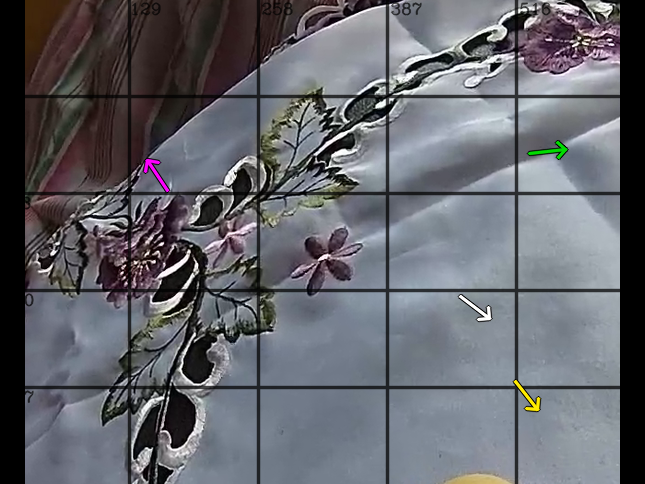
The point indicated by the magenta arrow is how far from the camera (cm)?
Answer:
34.5 cm
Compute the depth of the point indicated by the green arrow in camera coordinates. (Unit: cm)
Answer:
19.0 cm
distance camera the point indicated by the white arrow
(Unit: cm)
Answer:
16.1 cm
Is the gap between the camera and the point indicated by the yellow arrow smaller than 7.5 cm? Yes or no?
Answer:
no
